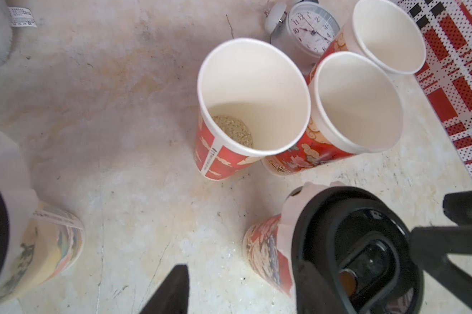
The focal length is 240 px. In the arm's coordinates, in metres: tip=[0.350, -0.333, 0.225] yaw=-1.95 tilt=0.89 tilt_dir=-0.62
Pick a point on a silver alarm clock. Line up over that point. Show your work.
Silver alarm clock: pixel (303, 28)
Where the gripper would land: (191, 255)
Offset right in the image: about 0.151 m
Offset up in the image: about 0.315 m
Image right, in the arm's axes = (cos(yaw), sin(yaw)) = (cos(-1.95), sin(-1.95)) = (-0.370, -0.929)
Image up, in the arm's axes = (-sin(yaw), cos(yaw)) = (0.929, -0.370)
Move = offset right * image right + offset up * image up = 0.151 * (-0.370, -0.929) + 0.315 * (0.929, -0.370) = (0.237, -0.257) m
Goal = tip + move = (0.350, -0.333) + (0.237, -0.257) = (0.587, -0.590) m
Distance to move = sqrt(0.237^2 + (-0.257)^2) = 0.350 m
Lined up before moving (within 0.02 m)? 0.350 >= 0.02, so no
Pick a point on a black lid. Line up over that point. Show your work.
Black lid: pixel (351, 235)
Where the gripper would land: (191, 255)
Offset right in the image: about 0.078 m
Offset up in the image: about 0.016 m
Image right, in the arm's axes = (cos(yaw), sin(yaw)) = (cos(-1.95), sin(-1.95)) = (-0.370, -0.929)
Image up, in the arm's axes = (-sin(yaw), cos(yaw)) = (0.929, -0.370)
Move = offset right * image right + offset up * image up = 0.078 * (-0.370, -0.929) + 0.016 * (0.929, -0.370) = (-0.014, -0.078) m
Goal = tip + move = (0.350, -0.333) + (-0.014, -0.078) = (0.336, -0.411) m
Distance to move = sqrt((-0.014)^2 + (-0.078)^2) = 0.079 m
Lined up before moving (within 0.02 m)? 0.079 >= 0.02, so no
